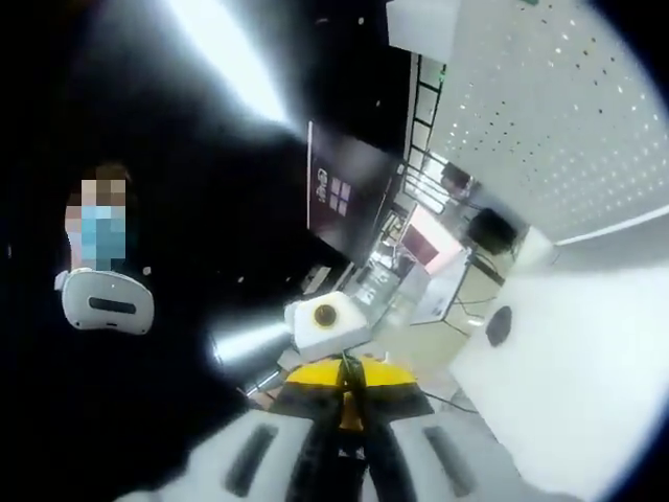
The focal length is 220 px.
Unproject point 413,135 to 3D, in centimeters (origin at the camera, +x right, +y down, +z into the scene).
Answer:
(154.4, -290.3, 456.4)

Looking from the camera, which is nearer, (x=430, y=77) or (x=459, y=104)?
(x=459, y=104)

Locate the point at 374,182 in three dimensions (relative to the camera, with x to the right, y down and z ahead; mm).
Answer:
(79, -226, 645)

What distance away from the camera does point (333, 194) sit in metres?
0.81

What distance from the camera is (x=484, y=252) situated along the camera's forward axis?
2.69 meters

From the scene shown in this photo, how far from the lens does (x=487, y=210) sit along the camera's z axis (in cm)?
217.9

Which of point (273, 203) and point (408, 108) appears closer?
point (273, 203)

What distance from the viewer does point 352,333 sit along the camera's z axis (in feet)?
0.70

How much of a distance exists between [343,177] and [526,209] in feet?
1.84

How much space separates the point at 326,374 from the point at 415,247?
2.851 feet

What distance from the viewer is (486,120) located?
24.0 cm

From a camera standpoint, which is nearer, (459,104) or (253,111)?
(459,104)

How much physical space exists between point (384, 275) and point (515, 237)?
13.446 ft

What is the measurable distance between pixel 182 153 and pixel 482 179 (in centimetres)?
253.6

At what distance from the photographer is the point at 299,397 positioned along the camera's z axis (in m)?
0.07

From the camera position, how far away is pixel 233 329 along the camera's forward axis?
373.3 cm

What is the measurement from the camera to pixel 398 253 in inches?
196.30
